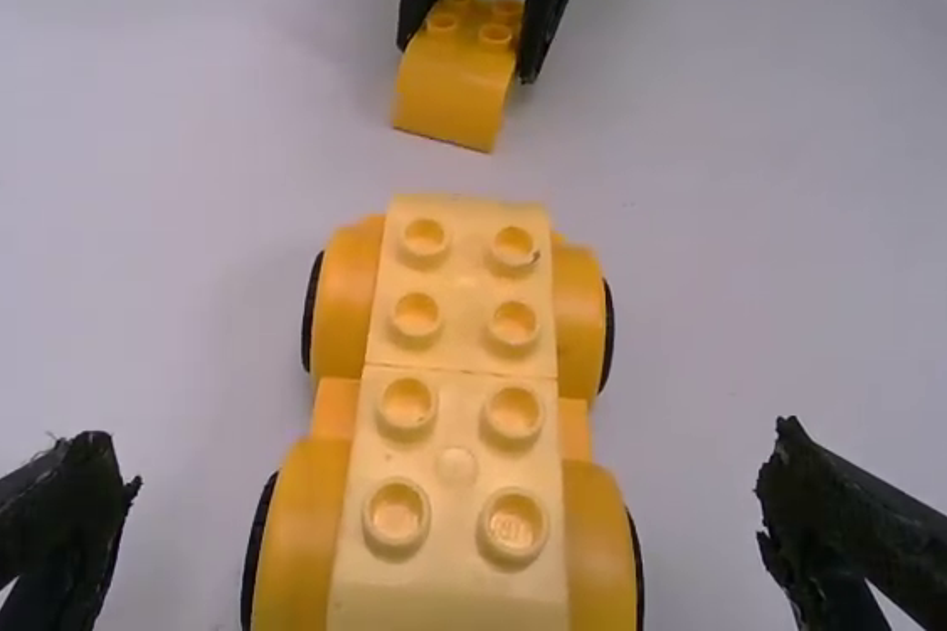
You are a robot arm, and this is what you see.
Which is closest to the gripper fingers — the pale yellow block at pixel 451,537 or the yellow studded block at pixel 456,74?
pale yellow block
